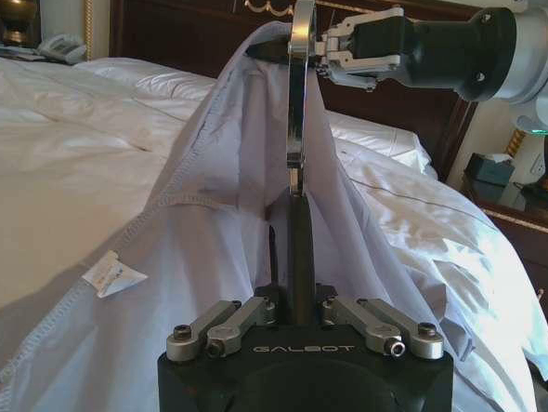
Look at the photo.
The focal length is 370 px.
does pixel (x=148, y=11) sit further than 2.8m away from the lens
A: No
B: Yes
A

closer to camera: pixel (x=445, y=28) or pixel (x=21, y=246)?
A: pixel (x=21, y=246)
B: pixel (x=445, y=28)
B

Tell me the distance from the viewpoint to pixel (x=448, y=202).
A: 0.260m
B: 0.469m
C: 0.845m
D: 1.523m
C

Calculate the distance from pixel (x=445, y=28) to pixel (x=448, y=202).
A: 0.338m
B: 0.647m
B

